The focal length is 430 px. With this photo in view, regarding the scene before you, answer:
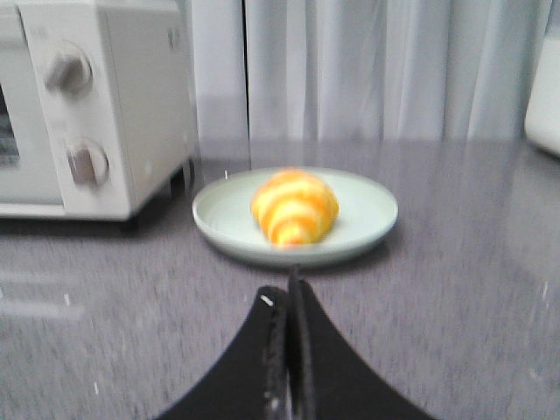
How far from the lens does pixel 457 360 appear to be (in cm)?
26.0

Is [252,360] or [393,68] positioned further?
[393,68]

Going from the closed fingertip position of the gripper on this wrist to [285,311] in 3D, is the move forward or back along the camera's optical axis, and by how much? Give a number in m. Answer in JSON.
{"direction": "back", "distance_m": 0.020}

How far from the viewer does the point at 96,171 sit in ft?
1.24

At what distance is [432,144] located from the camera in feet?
2.38

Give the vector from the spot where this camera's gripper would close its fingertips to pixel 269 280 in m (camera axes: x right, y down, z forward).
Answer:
(-0.010, 0.033, 0.229)

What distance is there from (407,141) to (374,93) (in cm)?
10.2

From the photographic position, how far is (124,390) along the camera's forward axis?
242 millimetres

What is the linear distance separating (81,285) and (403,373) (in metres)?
0.25

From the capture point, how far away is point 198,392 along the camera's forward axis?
0.224 ft

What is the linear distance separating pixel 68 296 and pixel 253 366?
11.78 inches

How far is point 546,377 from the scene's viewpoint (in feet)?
0.81

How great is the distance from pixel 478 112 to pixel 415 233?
1.349ft

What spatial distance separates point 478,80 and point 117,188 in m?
0.60

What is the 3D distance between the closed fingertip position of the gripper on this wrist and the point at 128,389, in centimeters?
17.0

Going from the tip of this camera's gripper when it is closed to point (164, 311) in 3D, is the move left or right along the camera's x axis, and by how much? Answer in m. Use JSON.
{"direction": "left", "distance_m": 0.084}

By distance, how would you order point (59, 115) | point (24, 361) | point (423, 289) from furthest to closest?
point (59, 115) > point (423, 289) > point (24, 361)

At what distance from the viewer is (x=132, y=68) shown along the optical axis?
0.39m

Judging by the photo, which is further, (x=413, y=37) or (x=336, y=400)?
(x=413, y=37)

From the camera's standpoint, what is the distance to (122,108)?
0.37m

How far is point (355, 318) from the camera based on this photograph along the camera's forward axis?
0.980 ft

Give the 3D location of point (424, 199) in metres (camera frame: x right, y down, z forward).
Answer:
(0.170, 0.000, 0.498)

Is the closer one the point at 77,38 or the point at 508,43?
the point at 77,38

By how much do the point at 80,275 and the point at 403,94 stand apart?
575 mm

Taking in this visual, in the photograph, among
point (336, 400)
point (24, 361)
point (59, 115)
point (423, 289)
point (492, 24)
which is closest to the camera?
point (336, 400)

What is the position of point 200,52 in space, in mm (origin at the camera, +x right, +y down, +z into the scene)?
(-128, -247, 724)

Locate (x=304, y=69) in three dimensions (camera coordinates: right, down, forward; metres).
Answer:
(0.046, -0.217, 0.721)
